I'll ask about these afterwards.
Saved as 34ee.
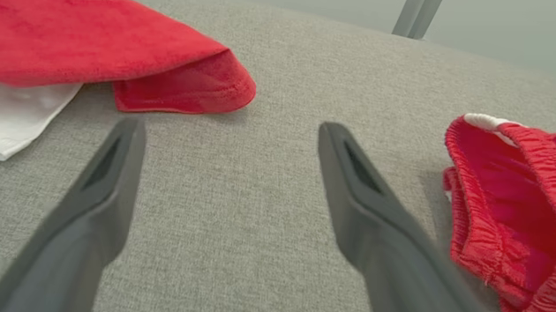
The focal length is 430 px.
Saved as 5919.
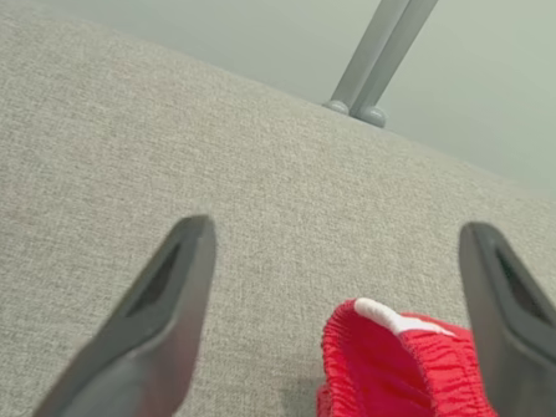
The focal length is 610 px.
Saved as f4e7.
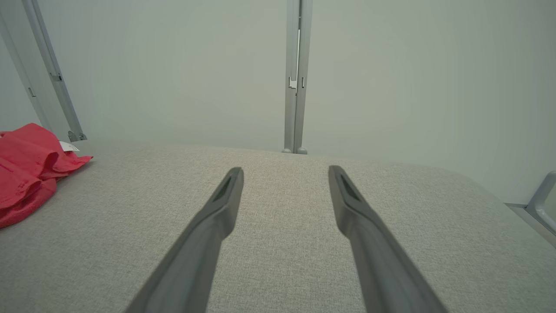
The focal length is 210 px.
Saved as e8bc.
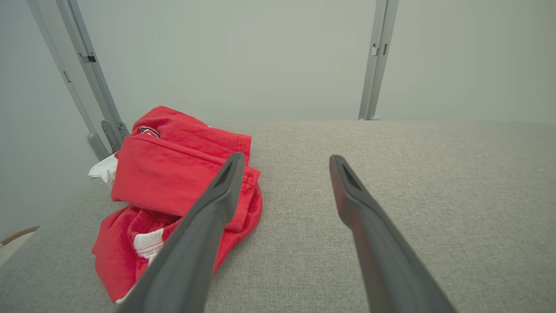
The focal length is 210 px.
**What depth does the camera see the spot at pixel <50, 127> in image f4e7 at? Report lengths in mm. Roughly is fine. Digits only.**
826

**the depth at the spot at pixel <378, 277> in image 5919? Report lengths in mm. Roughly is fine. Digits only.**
289

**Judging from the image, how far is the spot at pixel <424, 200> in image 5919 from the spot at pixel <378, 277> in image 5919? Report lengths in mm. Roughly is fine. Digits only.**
103

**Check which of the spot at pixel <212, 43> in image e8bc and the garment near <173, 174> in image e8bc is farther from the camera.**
spot at pixel <212, 43> in image e8bc

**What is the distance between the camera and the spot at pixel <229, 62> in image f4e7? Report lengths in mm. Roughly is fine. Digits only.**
702

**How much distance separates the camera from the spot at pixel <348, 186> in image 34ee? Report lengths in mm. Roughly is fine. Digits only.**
85

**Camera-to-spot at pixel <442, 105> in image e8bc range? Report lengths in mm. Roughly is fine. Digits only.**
757

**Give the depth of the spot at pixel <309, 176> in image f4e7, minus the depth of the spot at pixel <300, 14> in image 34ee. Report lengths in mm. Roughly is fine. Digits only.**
-72

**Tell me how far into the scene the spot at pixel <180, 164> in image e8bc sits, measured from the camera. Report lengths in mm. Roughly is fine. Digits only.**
228

